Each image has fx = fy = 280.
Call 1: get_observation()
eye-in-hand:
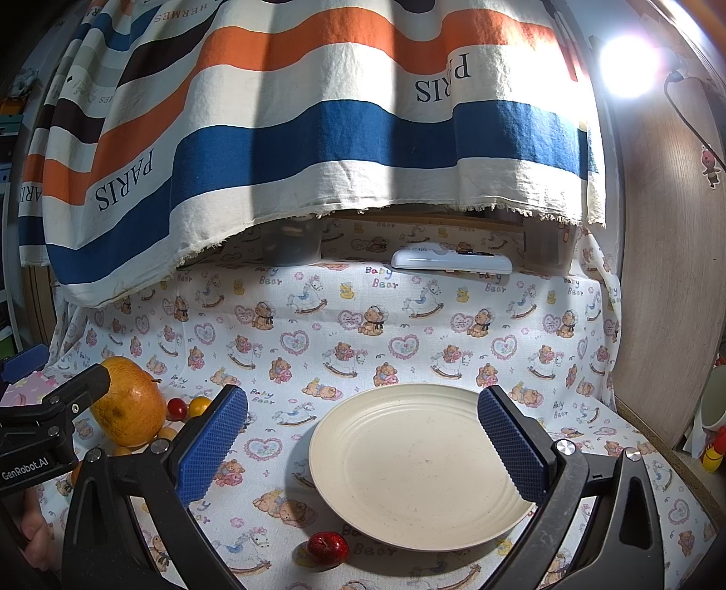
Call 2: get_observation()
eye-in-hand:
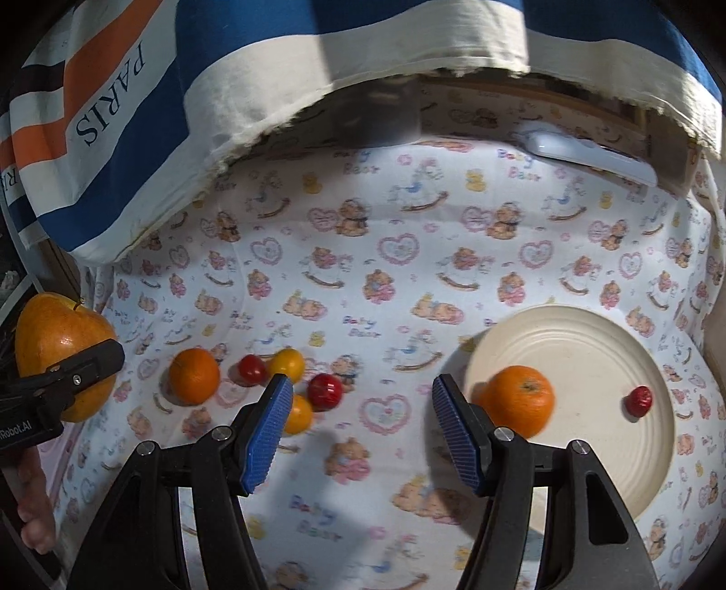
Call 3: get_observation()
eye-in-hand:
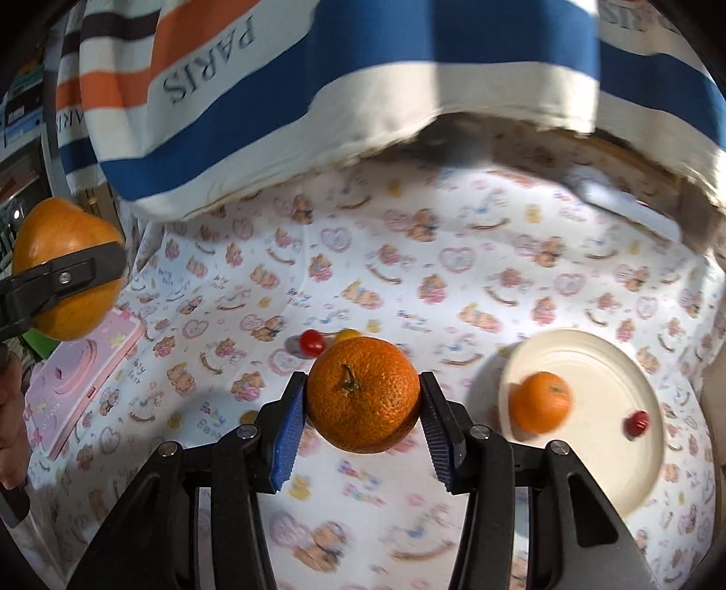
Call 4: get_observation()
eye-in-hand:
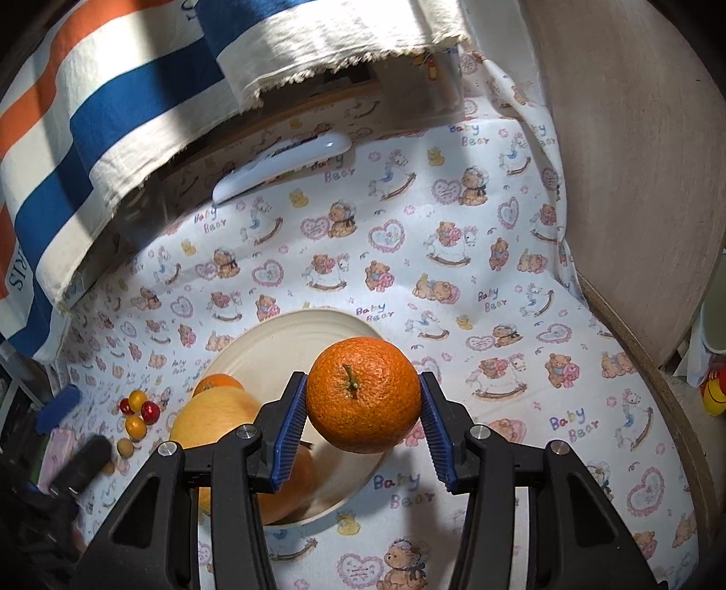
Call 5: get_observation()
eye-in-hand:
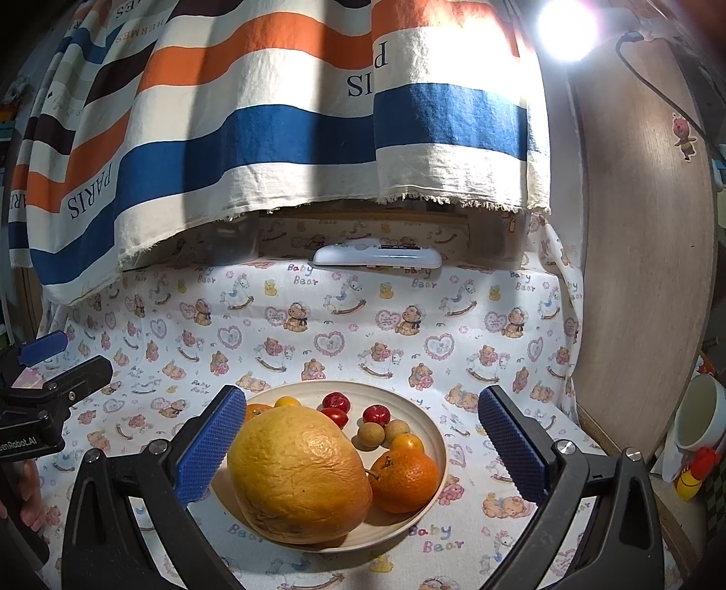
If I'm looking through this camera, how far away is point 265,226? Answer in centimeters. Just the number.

41.3

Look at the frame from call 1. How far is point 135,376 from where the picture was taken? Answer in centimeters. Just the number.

17.7

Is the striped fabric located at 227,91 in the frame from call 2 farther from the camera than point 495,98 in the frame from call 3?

no

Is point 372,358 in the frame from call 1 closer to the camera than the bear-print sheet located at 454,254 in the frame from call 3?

no

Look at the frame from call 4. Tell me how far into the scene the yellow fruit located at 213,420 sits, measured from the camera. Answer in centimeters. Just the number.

11.3

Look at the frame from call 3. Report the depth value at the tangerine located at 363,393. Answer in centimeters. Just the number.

9.6

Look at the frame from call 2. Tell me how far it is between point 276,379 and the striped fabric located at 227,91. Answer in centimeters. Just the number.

13.0

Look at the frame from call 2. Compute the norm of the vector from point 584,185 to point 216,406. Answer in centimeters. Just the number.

36.4

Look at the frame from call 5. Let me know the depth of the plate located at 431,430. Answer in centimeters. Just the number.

22.1

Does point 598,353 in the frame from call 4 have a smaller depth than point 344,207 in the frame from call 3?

yes

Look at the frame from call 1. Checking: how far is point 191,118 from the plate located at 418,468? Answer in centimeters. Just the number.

36.8

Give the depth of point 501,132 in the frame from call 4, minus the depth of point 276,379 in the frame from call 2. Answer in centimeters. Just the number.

9.8

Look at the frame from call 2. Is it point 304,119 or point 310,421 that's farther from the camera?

point 304,119

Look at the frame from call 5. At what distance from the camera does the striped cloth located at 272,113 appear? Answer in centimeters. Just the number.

21.3

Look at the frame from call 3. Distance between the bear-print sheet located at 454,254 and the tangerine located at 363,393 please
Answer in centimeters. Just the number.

21.1

